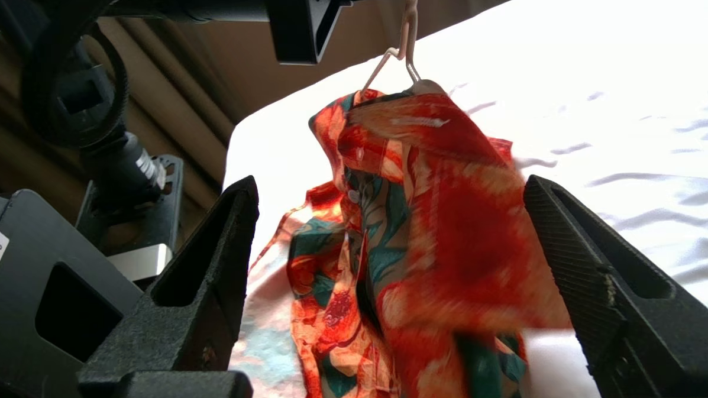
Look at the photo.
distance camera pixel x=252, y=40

The depth is 54.1 in.

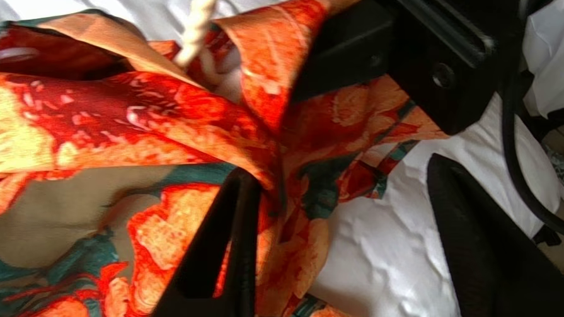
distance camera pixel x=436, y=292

The depth is 18.0 in.

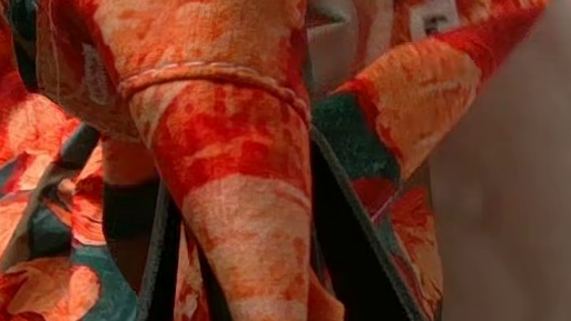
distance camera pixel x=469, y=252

The depth is 12.6 in.

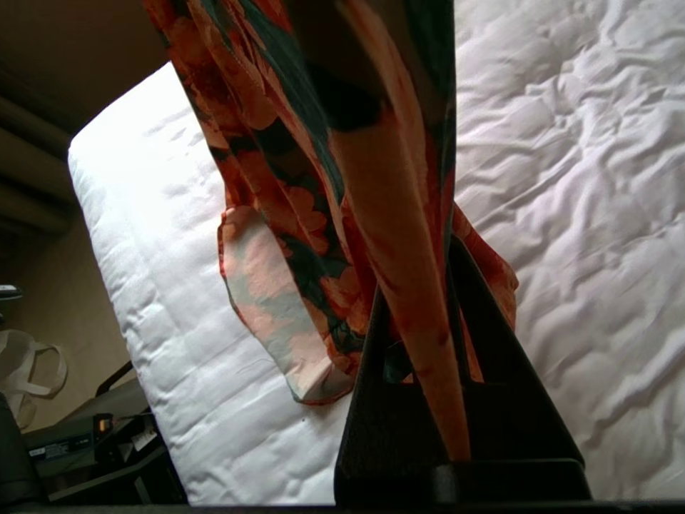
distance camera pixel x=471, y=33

The depth is 25.6 in.

